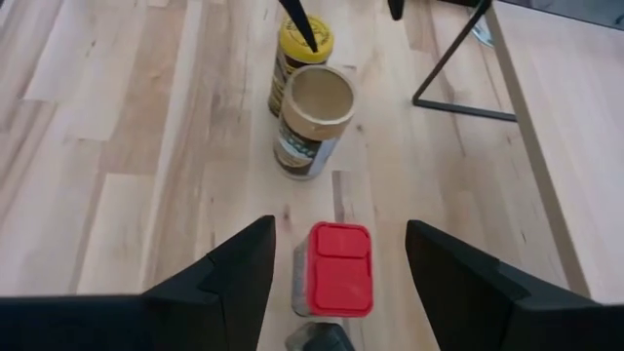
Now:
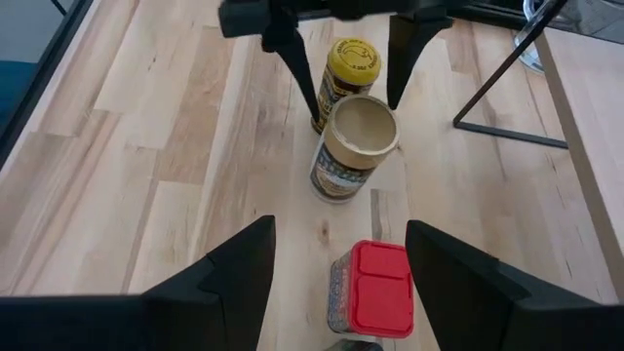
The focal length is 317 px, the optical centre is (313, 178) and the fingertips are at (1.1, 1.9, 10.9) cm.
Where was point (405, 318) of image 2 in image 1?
[364, 296]
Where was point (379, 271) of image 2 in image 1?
[337, 252]
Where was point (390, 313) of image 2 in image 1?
[349, 293]
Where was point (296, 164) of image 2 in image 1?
[255, 148]
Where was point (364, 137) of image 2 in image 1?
[321, 107]
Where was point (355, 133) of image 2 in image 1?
[312, 103]
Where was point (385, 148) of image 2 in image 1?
[344, 116]
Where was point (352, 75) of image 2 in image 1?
[304, 53]
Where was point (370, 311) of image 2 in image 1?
[329, 292]
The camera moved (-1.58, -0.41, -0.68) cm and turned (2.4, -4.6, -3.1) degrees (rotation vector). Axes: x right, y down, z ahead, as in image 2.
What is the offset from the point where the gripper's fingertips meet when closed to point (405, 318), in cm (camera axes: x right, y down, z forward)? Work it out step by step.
In image 1: (364, 296)
Lens distortion: small
Without the rotation = (364, 296) rotated by (-2.4, 4.6, 3.1) degrees = (385, 317)
Shift in x = 385 - 405 = -20 px
Pixels from centre = 385 - 313 = 72 px
Depth = (focal length * move right - pixels from centre * move ahead) / shift = (317 * (-1.58) - 72 * (-0.68)) / (-20) = (-500.86 - (-48.96)) / (-20) = -451.9 / (-20) = 22.6 cm
Right of the camera = (x - centre x) * depth / focal length = (405 - 313) * 22.6 / 317 = 6.6 cm
Down from the camera = (y - centre y) * depth / focal length = (318 - 178) * 22.6 / 317 = 10.0 cm
Offset = (right, down, depth) - fingertips = (6.6, 10.0, 22.6) - (1.1, 1.9, 10.9) = (5.5, 8.1, 11.7) cm
Would closing now pinch that exact spot? no
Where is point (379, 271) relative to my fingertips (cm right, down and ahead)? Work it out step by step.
In image 1: (337, 252)
Lens distortion: small
Without the rotation = (337, 252) rotated by (-2.4, 4.6, 3.1) degrees = (359, 269)
Shift in x = 359 - 379 = -20 px
Pixels from centre = 359 - 313 = 46 px
Depth = (focal length * move right - pixels from centre * move ahead) / shift = (317 * (-1.58) - 46 * (-0.68)) / (-20) = (-500.86 - (-31.28)) / (-20) = -469.58 / (-20) = 23.5 cm
Right of the camera = (x - centre x) * depth / focal length = (379 - 313) * 23.5 / 317 = 4.9 cm
Down from the camera = (y - centre y) * depth / focal length = (271 - 178) * 23.5 / 317 = 6.9 cm
Offset = (right, down, depth) - fingertips = (4.9, 6.9, 23.5) - (1.1, 1.9, 10.9) = (3.8, 5.0, 12.6) cm
Would closing now pinch that exact spot? no
